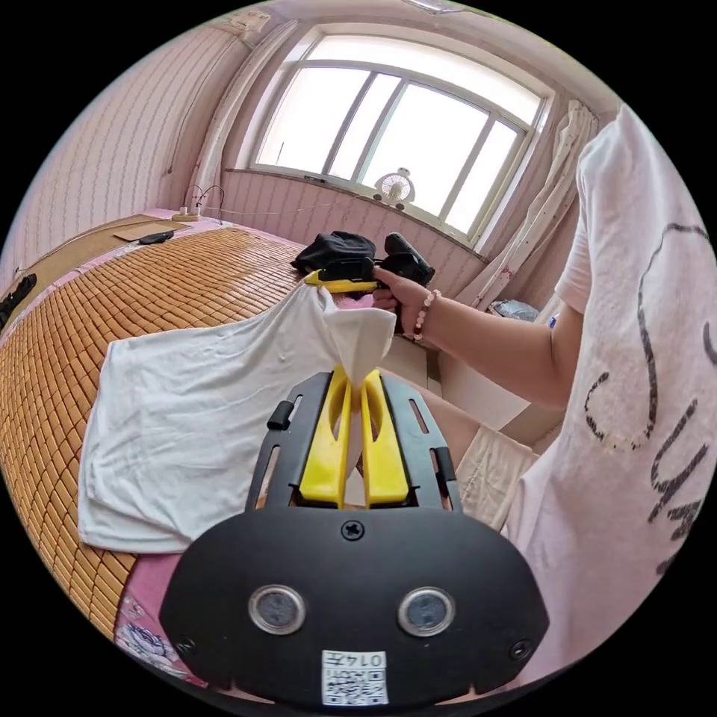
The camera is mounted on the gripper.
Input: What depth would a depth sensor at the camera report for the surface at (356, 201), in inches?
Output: 53.1 inches
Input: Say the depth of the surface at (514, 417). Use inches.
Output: 30.3 inches
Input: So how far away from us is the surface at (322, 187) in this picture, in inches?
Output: 51.6 inches
